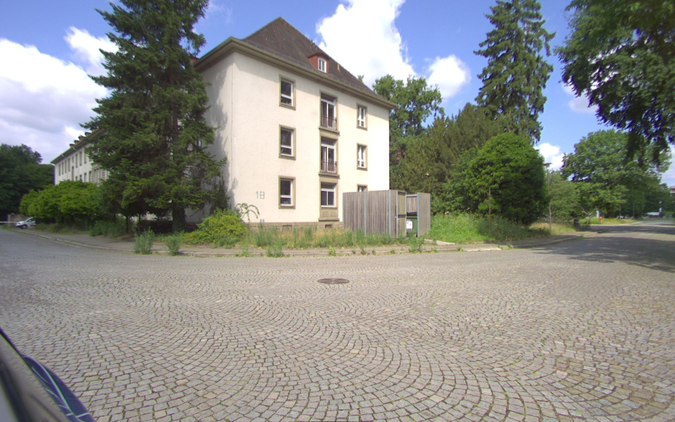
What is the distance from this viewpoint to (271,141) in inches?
946

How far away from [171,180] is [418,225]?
13.6 metres

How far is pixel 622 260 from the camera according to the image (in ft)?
37.6

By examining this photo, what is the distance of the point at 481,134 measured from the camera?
30.8 m

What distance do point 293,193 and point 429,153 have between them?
16.1 m

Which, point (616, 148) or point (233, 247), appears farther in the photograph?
point (616, 148)

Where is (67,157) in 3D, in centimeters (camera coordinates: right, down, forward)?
(-4510, -859, 5967)

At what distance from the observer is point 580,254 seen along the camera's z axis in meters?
13.4

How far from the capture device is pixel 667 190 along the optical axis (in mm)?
64698

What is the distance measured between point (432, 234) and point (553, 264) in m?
9.28

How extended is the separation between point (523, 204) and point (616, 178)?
59.6 metres

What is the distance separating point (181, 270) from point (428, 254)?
909 centimetres

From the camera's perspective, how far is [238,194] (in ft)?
72.5

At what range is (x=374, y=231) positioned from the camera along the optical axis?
1828 centimetres

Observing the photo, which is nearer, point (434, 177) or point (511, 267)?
point (511, 267)

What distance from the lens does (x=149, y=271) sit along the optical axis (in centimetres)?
937

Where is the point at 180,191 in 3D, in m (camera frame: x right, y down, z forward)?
(-8.01, -0.94, 18.54)

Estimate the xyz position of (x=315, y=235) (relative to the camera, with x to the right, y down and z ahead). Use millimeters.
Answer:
(-847, 1246, 17429)

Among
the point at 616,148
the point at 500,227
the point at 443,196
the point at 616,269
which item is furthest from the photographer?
the point at 616,148

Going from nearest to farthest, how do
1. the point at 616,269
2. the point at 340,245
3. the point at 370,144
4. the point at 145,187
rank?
the point at 616,269 < the point at 340,245 < the point at 145,187 < the point at 370,144

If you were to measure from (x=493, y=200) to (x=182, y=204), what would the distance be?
63.8 ft

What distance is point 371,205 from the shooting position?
1852cm

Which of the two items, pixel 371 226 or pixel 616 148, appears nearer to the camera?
pixel 371 226
